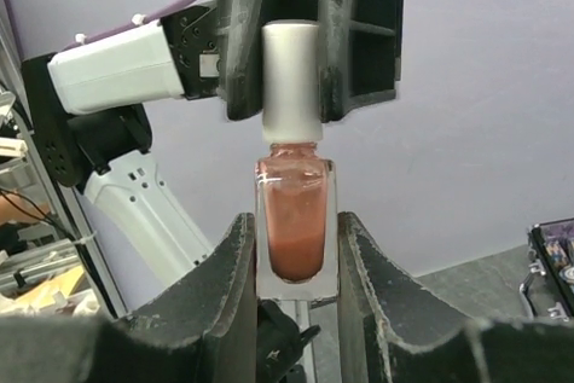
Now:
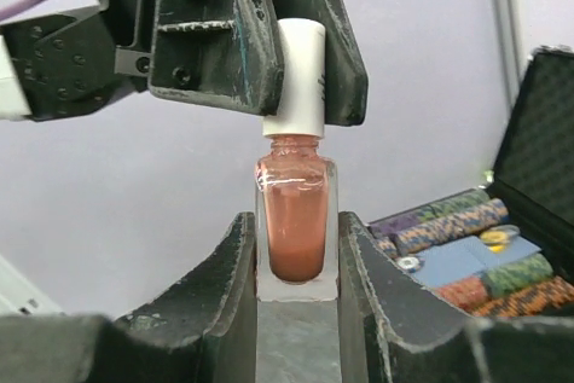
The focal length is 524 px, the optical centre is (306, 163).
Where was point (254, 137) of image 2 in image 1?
[424, 123]
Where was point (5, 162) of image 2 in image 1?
[200, 132]
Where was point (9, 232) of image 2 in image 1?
[199, 192]
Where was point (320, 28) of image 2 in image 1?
moved
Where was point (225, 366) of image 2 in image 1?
on the gripper
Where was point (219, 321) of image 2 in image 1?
on the gripper
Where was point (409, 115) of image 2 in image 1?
out of view
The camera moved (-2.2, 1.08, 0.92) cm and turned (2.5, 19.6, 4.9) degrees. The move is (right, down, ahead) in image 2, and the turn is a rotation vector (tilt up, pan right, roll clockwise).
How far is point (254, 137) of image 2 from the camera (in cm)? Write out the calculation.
Match in image 1: (424, 123)
Lens distortion: small
Without the rotation = (424, 123) rotated by (-2.5, -19.6, -4.9) degrees = (240, 144)
Shift in x = 240 − 254 = -14 px
Pixels from centre = 240 − 306 = -66 px
Depth = (focal length × move right − pixels from centre × move ahead) ÷ shift = (524 × (-2.2) − (-66) × 0.92) ÷ (-14) = (-1152.8 − (-60.72)) ÷ (-14) = -1092.08 ÷ (-14) = 78.0 cm
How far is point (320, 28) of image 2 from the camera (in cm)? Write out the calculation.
Match in image 1: it moved, so can't triangulate
Depth by eye ≈ 13.2 cm
